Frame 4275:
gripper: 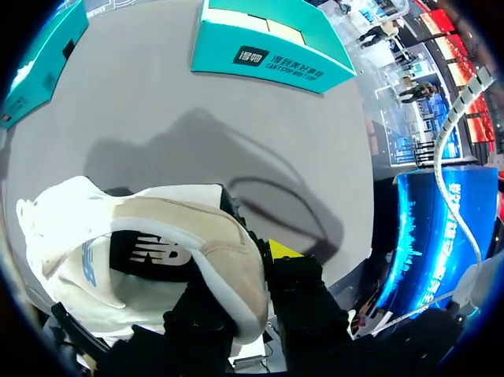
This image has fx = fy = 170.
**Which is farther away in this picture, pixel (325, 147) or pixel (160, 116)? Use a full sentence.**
Of pixel (325, 147) and pixel (160, 116), the camera is farther from pixel (325, 147).

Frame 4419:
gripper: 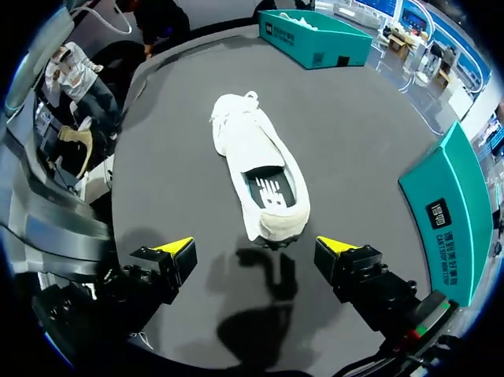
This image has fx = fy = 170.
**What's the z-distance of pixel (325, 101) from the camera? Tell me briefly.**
Pixel (325, 101) is at a depth of 352 mm.

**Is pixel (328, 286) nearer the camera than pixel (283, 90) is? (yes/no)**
Yes.

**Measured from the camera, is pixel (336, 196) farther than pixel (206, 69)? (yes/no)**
No.

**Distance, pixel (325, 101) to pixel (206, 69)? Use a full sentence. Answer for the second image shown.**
The segment joining pixel (325, 101) and pixel (206, 69) has a length of 388 mm.

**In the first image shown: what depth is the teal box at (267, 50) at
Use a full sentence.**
From where the picture was taken, the teal box at (267, 50) is about 237 mm away.

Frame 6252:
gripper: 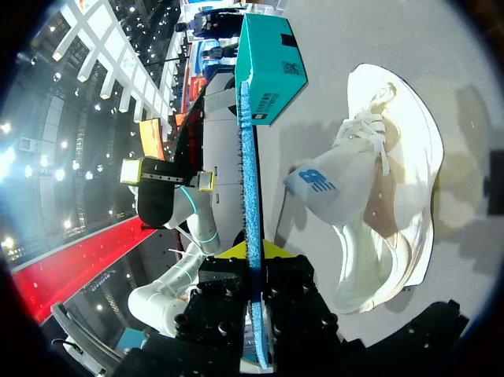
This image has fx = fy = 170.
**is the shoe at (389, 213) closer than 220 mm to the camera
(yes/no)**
Yes.

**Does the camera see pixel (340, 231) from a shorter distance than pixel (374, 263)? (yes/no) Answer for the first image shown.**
Yes.

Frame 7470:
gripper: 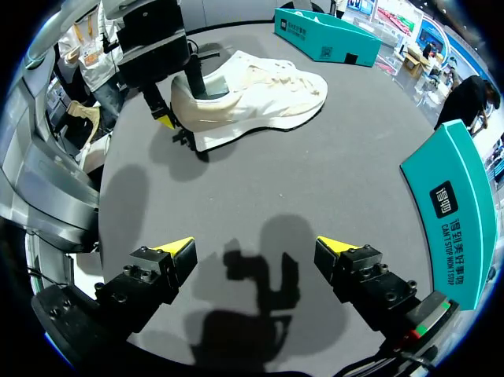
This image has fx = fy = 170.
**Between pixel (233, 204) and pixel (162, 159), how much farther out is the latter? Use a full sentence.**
The depth of pixel (162, 159) minus the depth of pixel (233, 204) comes out to 36 mm.

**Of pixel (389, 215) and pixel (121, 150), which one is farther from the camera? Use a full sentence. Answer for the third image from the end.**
When pixel (121, 150) and pixel (389, 215) are compared by camera distance, the farther is pixel (121, 150).

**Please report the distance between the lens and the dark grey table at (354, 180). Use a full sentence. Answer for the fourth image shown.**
The range from the camera to the dark grey table at (354, 180) is 238 mm.

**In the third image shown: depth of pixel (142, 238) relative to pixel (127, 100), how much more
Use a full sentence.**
From the camera, pixel (142, 238) is more distant than pixel (127, 100) by 771 mm.

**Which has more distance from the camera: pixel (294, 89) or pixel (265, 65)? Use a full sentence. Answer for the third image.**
Of pixel (265, 65) and pixel (294, 89), the camera is farther from pixel (294, 89).

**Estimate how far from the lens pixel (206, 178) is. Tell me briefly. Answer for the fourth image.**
The scene depth at pixel (206, 178) is 247 mm.

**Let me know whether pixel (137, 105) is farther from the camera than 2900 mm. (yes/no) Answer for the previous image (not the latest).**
Yes.

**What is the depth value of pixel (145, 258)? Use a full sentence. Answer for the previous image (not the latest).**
Relative to the camera, pixel (145, 258) sits at a depth of 5009 mm.

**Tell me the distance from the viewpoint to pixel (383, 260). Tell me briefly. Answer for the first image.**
The depth of pixel (383, 260) is 2173 mm.

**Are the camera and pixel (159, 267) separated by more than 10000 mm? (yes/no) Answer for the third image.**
No.

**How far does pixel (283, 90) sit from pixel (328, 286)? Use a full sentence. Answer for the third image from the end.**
Taking depth into account, pixel (328, 286) and pixel (283, 90) are 430 mm apart.

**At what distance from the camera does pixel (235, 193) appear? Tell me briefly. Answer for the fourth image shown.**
The z-distance from the camera to pixel (235, 193) is 236 mm.

